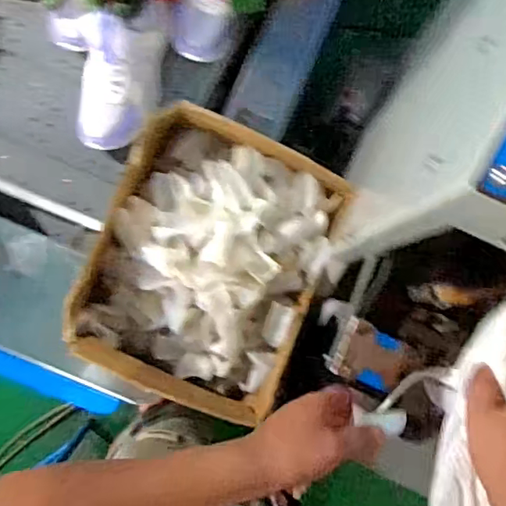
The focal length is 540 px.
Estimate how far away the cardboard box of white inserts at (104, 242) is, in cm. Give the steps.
Edge pixels: (261, 133), (150, 393)
Physical span ≈ 34.6 cm
Span in the image = √((261 − 150)² + (393 − 133)²) = 283 px
Depth = focal length × physical span ÷ span in the image = 540 × 34.6 ÷ 283 = 66.0 cm
